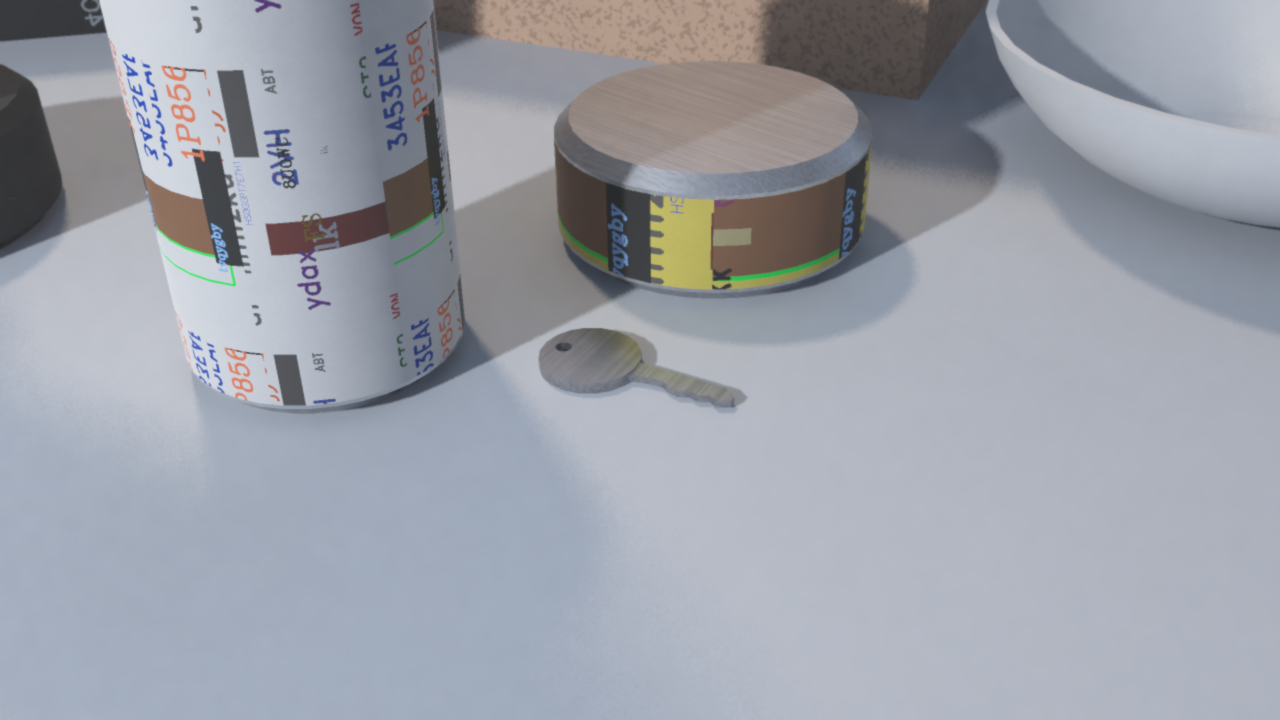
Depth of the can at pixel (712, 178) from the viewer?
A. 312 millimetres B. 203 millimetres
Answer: A
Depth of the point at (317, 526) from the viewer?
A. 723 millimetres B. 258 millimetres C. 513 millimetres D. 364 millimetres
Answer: B
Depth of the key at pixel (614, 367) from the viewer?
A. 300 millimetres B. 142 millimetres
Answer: A
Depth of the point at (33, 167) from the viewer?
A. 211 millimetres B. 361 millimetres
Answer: B
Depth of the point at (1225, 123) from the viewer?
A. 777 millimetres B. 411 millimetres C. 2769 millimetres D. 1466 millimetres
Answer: B
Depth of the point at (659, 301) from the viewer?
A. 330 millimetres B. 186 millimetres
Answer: A
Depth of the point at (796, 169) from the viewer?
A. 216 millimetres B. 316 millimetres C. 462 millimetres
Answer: B
